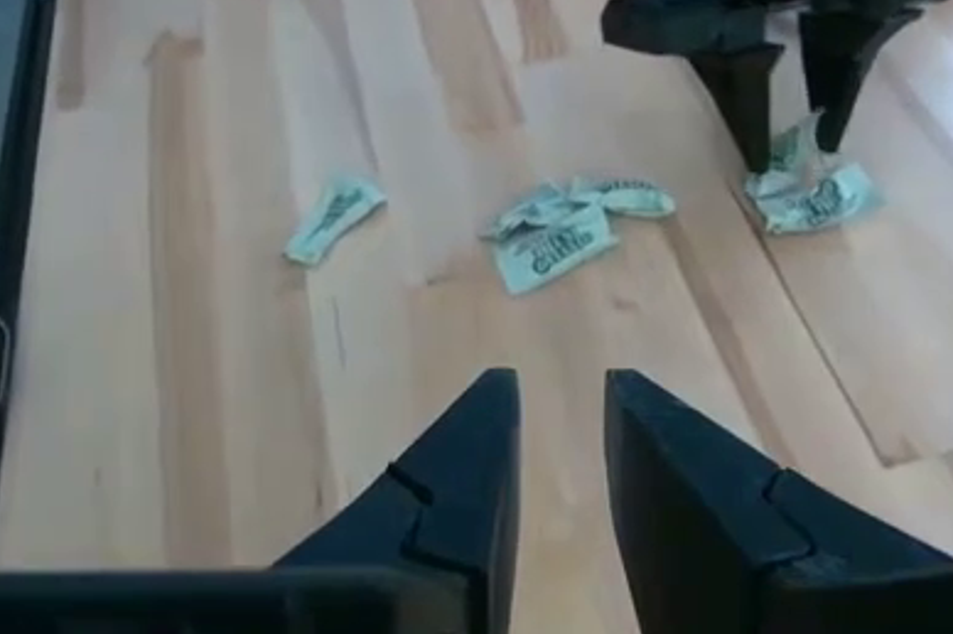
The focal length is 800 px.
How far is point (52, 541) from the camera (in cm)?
32.4
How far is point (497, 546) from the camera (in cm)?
7.3
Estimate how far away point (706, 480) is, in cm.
7.4
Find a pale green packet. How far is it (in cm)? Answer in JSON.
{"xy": [350, 197], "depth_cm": 41.8}
